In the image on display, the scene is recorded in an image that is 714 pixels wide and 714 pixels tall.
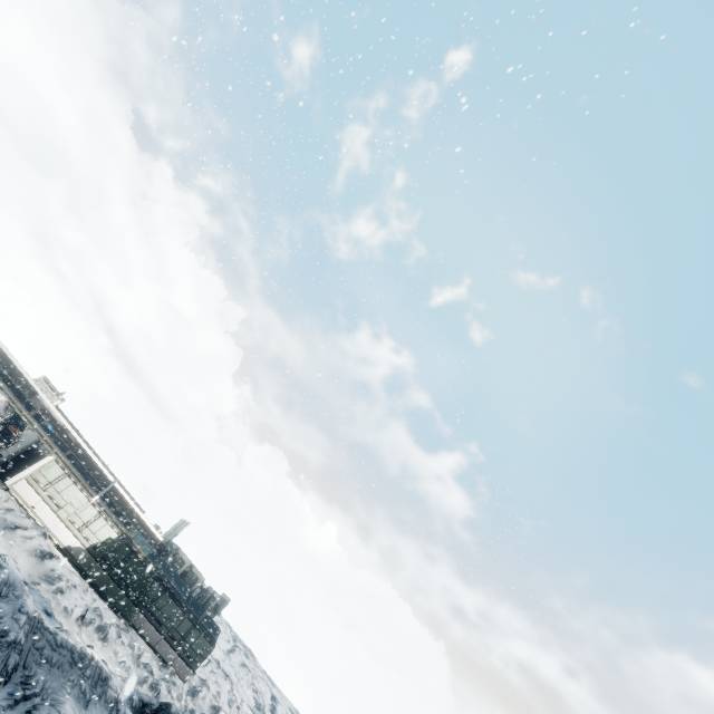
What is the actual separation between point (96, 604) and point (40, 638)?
14.4 metres

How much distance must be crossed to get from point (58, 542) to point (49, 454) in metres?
5.75

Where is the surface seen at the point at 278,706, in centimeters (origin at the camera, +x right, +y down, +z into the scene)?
(-1000, 4448, 4541)

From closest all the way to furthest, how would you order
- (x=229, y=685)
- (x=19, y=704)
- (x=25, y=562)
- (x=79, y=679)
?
(x=19, y=704), (x=79, y=679), (x=25, y=562), (x=229, y=685)

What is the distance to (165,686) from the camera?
22016mm

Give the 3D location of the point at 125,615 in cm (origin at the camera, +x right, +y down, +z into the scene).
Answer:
(-1580, 1762, 2436)

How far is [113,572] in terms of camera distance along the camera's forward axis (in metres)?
24.5

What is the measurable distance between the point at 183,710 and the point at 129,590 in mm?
8064

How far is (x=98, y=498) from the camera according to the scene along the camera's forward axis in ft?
83.8

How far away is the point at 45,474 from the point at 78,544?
5.20 metres

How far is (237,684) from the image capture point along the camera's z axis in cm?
3762

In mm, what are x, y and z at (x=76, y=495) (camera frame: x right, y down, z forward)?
(-19182, 9496, 24406)

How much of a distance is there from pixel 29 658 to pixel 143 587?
1724 centimetres

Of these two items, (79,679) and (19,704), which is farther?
(79,679)

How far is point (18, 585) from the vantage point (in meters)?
11.8

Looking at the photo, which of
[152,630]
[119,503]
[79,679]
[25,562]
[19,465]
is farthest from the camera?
[119,503]

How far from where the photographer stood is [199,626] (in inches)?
1057

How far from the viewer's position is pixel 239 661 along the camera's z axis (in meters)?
44.1

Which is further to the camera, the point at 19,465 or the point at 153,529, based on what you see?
the point at 153,529

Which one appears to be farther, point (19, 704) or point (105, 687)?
point (105, 687)

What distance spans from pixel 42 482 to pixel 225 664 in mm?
29904

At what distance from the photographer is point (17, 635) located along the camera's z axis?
10414 millimetres

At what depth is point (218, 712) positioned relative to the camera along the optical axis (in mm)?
26969
